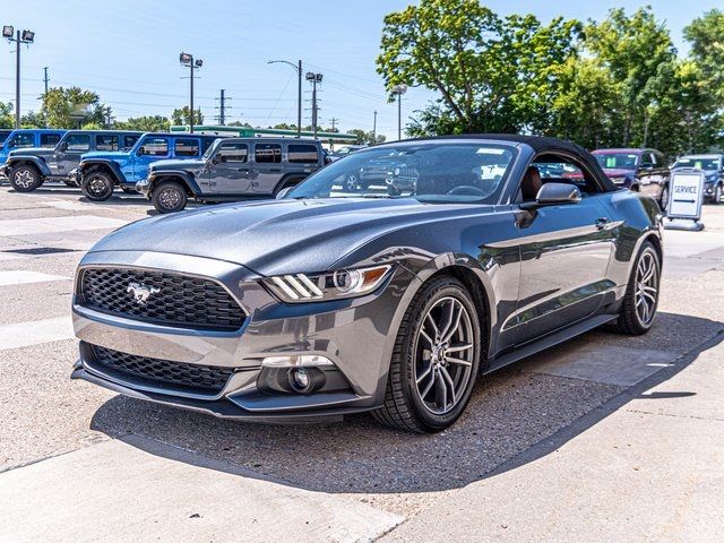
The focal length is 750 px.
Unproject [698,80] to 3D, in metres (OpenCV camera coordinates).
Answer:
(18.31, -10.37, 40.72)

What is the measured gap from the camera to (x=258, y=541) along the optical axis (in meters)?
2.62

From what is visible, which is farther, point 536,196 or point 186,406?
point 536,196

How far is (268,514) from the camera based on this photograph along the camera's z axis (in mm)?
2822

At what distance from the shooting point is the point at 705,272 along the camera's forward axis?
963cm

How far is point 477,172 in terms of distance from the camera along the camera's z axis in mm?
4547

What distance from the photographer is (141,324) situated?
3.38 m

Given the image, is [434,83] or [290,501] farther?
[434,83]

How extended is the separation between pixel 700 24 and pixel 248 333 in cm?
5486

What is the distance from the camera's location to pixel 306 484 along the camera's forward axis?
3.10 metres

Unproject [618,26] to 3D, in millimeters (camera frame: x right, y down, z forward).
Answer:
(16532, -15802, 48281)

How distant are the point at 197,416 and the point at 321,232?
122cm

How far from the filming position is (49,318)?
6.31m

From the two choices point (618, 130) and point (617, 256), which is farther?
point (618, 130)

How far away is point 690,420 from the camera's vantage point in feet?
12.9

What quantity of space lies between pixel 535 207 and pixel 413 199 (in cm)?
73

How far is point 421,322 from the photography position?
3.50m

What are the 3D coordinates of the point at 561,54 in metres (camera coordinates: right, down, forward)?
(11.21, -12.16, 42.00)

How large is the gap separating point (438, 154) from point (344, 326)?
195cm

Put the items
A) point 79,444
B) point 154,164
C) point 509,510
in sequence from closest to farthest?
1. point 509,510
2. point 79,444
3. point 154,164

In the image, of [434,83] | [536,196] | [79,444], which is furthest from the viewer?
[434,83]

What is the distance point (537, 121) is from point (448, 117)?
5.15m

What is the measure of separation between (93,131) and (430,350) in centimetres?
2221
